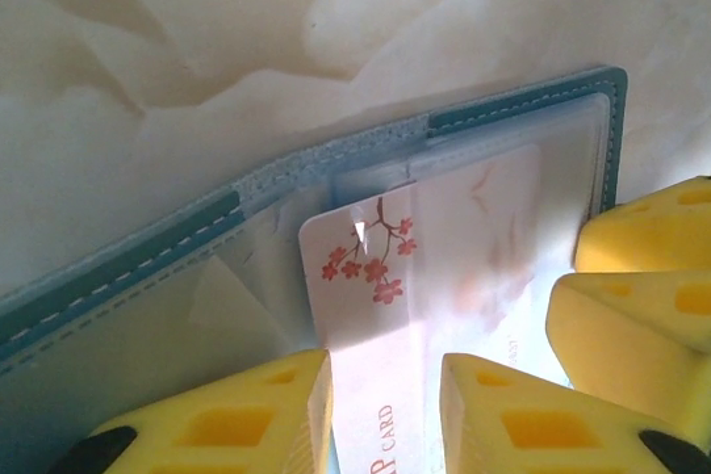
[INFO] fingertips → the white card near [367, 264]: 2.1cm
